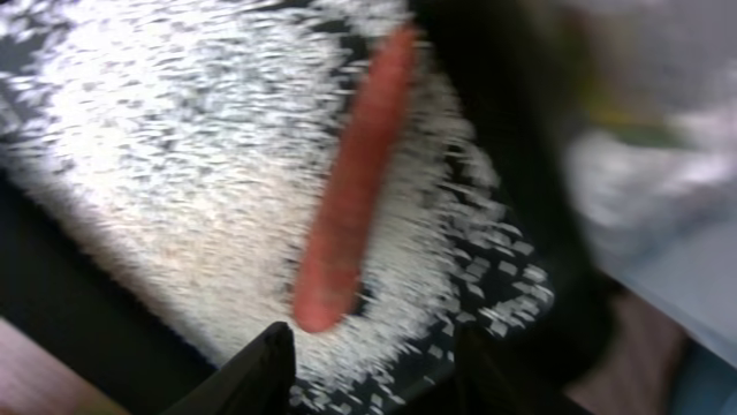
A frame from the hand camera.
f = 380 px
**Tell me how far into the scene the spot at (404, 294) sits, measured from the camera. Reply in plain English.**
It's roughly 19.2 centimeters from the lens.

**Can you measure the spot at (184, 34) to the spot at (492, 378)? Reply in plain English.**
approx 14.8 centimeters

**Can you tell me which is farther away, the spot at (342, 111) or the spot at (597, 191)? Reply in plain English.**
The spot at (597, 191) sits farther back.

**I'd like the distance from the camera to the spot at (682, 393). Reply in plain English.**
About 23.9 centimeters.

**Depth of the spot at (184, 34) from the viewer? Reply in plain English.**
Close to 13.7 centimeters.

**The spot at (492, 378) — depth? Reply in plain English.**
About 6.6 centimeters.

